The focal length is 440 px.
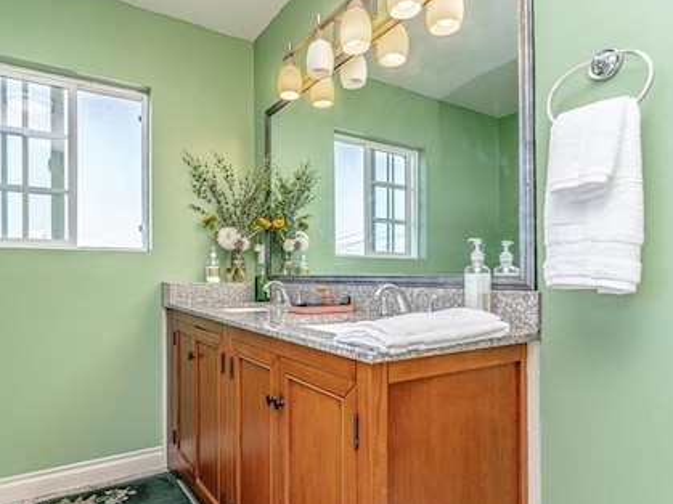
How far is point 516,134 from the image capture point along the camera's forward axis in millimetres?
1405

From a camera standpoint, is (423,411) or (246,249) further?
(246,249)

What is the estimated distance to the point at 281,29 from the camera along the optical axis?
101 inches

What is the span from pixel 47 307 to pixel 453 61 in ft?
6.99

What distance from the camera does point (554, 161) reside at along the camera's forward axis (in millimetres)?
1136

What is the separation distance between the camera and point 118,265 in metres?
2.28

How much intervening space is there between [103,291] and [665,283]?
2298 millimetres

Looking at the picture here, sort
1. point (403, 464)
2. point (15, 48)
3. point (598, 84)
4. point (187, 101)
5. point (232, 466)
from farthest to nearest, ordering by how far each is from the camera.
1. point (187, 101)
2. point (15, 48)
3. point (232, 466)
4. point (598, 84)
5. point (403, 464)

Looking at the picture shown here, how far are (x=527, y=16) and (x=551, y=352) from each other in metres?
0.96

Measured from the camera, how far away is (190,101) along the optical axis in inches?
102

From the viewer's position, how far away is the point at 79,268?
2164 mm

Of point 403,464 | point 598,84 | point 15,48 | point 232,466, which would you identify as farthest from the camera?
point 15,48

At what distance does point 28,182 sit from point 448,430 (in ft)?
7.41

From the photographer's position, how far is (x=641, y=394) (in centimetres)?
108

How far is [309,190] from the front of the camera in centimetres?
240

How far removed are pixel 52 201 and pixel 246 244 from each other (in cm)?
105

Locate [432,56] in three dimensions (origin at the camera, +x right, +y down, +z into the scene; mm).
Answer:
(345, -719, 1722)

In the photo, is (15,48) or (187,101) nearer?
(15,48)

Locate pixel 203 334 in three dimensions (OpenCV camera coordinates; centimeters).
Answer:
(-58, 36, 184)

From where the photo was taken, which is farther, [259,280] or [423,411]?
[259,280]

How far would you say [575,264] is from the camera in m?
1.07

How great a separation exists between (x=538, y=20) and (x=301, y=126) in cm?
133

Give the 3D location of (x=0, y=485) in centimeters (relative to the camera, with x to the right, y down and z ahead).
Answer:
(-159, 111, 188)
